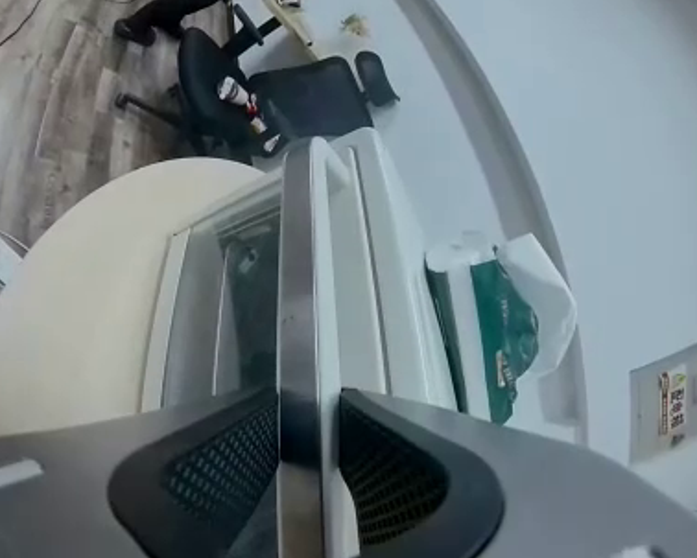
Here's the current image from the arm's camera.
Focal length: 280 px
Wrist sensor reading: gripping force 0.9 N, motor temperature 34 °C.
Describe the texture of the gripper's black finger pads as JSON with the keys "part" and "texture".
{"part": "black finger pads", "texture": "grid of small raised bumps or holes"}

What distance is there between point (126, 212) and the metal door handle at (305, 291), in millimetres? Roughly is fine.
273

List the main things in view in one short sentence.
In view are a gripper, a white appliance with a metal-faced handle, a round pale table, a green and white package of tissues, a black office chair and part of a person's leg.

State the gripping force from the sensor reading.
0.9 N

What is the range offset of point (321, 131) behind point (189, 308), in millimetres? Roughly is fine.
958

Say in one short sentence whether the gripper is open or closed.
The gripper looks closed around the handle, with a jaw on each side of it.

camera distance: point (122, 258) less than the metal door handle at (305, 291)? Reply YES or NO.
NO

